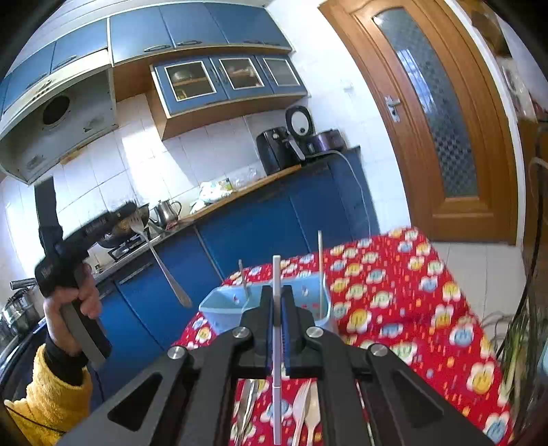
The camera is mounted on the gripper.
Looking at this photo, what's the depth of pixel <437, 197>?
Its depth is about 1.04 m.
Tell me: pixel <222, 153> or pixel <241, 376>, which is nearer the camera?
Pixel <241, 376> is nearer the lens.
From the camera, how far is pixel <399, 178>?
It's 1.23 m away.
What distance is there between pixel <337, 232> and pixel <189, 206>?
I get 0.92 m.
Tell me how far it is between pixel <340, 81> and pixel <399, 178>.
Approximately 0.81 m.
